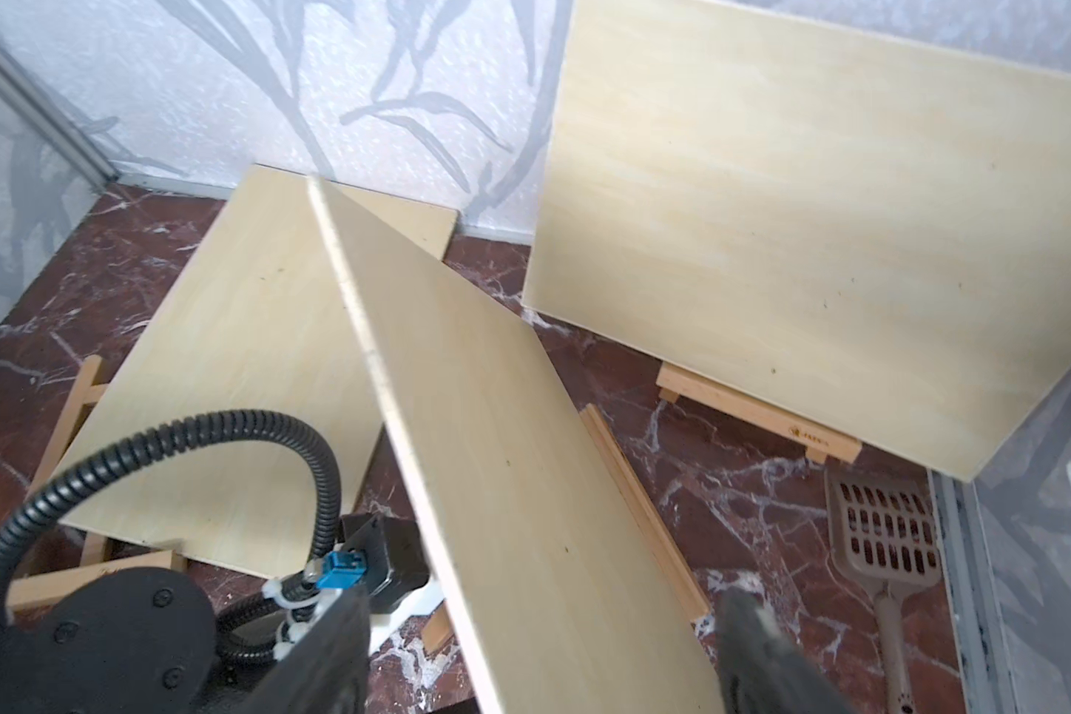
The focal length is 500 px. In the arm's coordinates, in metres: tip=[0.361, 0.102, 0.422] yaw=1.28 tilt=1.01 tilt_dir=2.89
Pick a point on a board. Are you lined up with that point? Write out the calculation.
Board: at (863, 221)
Spot straight below the gripper: (566, 641)
Error right in the image ~ 0.243 m
Error up in the image ~ 0.268 m
Image right, in the arm's axes = (cos(yaw), sin(yaw)) = (cos(1.28), sin(1.28)) = (0.287, 0.958)
Image up, in the arm's axes = (-sin(yaw), cos(yaw)) = (-0.958, 0.287)
Move = error right * image right + error up * image up = 0.243 * (0.287, 0.958) + 0.268 * (-0.958, 0.287) = (-0.187, 0.310) m
Goal = tip + move = (0.361, 0.102) + (-0.187, 0.310) = (0.174, 0.412) m
Distance to move = sqrt((-0.187)**2 + 0.310**2) = 0.362 m
Lined up (within 0.02 m)? 0.362 >= 0.02, so no
